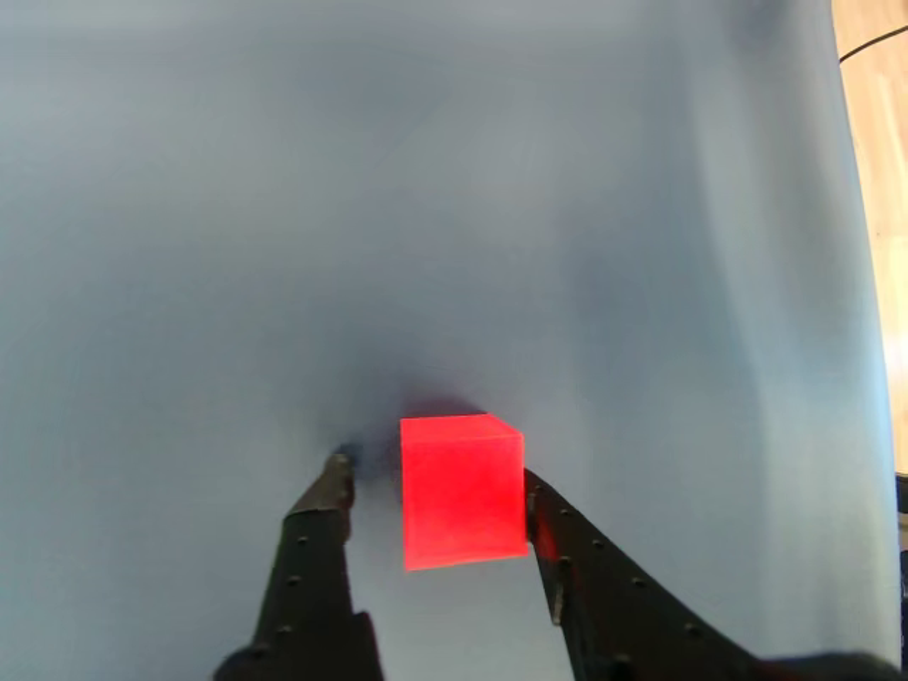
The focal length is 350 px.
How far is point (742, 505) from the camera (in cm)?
16.1
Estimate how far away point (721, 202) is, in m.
0.16
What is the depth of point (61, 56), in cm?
12.3
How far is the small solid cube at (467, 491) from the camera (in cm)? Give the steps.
Actual size: about 3.7 cm
Edge pixels: (401, 494), (523, 490)
Size in the image = sqrt((523 - 401)^2 + (494 - 490)^2) = 122 px
Depth = focal length * actual size / size in the image = 350 * 3.7 / 122 = 10.6 cm
